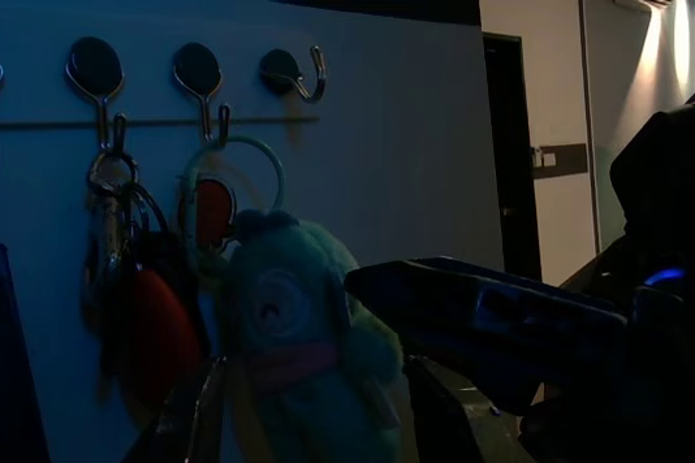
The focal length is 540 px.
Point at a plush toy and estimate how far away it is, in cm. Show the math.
Pixel: (320, 354)
Edge pixels: (247, 372), (374, 318)
Size in pixels = √((374 − 247)² + (372 − 318)²) = 138 px
Real size ≈ 4.6 cm
Depth = focal length × real size ÷ size in pixels = 540 × 4.6 ÷ 138 = 18.0 cm
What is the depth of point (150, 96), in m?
0.190
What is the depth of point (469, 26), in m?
0.318
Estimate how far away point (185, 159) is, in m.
0.197
